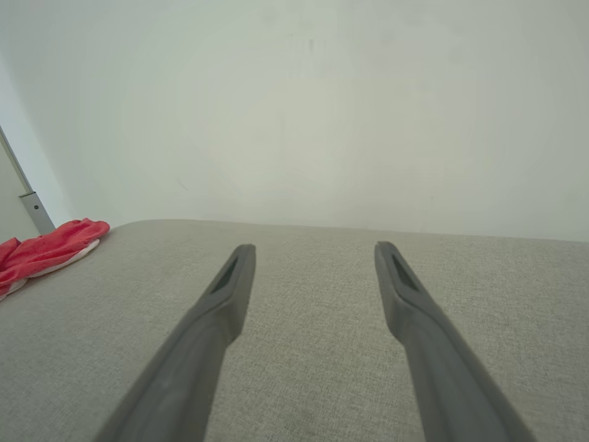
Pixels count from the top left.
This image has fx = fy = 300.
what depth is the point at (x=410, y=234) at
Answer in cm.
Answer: Around 35.2 cm.
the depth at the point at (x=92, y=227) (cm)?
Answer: 51.9 cm from the camera.
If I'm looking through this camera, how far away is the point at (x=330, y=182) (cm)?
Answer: I'd estimate 55.2 cm.
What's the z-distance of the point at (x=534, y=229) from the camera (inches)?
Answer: Somewhere near 16.2 in.
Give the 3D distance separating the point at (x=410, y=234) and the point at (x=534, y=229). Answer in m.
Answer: Approximately 0.226 m.
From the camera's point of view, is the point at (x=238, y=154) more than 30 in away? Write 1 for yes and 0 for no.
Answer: 0
